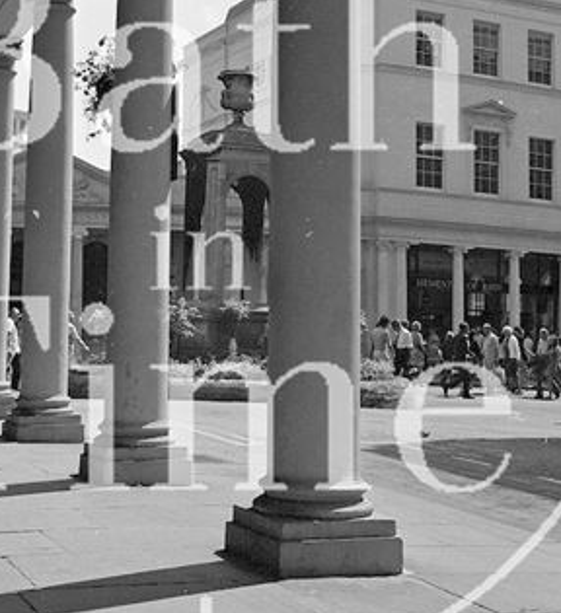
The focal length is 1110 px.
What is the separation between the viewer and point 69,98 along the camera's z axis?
11665 mm

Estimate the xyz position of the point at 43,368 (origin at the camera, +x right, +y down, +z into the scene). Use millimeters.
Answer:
(-2584, 682, 12020)

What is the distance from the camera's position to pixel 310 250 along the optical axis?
20.3 feet

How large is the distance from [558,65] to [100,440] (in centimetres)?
4113

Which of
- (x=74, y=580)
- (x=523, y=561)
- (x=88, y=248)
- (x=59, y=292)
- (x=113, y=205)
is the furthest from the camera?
(x=88, y=248)

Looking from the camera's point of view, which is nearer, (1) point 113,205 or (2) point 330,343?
(2) point 330,343

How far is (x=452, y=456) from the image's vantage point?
45.5 feet

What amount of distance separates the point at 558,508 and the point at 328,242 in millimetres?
4734

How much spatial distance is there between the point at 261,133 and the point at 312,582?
24.5 meters

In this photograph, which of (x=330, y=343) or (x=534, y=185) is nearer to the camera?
(x=330, y=343)

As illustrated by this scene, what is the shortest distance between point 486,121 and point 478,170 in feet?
6.67

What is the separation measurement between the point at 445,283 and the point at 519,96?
845cm

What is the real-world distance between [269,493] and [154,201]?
11.7ft

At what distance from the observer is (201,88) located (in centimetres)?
4741

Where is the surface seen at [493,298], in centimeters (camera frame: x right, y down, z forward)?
(851, -33, 4535)

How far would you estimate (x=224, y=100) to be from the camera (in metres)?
27.7

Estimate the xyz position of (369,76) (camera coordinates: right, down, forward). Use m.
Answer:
(3.28, -8.56, 41.56)

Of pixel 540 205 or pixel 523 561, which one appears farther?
pixel 540 205

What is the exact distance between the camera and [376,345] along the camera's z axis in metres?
27.9

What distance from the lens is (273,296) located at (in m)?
6.37

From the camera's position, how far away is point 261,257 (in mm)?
30255

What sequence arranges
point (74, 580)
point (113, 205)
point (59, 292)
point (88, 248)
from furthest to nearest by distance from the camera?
point (88, 248) > point (59, 292) > point (113, 205) > point (74, 580)

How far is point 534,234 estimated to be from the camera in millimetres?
45756
